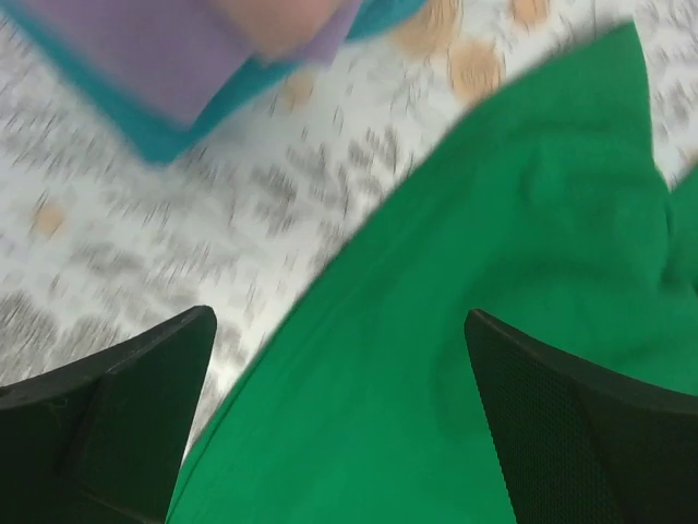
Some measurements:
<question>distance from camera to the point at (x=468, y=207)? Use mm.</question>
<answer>237 mm or so.</answer>
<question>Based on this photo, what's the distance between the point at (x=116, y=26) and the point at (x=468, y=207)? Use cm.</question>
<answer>That's roughly 18.1 cm.</answer>
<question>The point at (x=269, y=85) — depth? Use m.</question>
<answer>0.180 m or so.</answer>
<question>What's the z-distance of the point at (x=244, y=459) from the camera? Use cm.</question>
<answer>26.9 cm.</answer>
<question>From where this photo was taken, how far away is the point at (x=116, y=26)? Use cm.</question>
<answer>Roughly 13.8 cm.</answer>
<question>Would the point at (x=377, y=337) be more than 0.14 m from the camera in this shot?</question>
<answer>yes</answer>
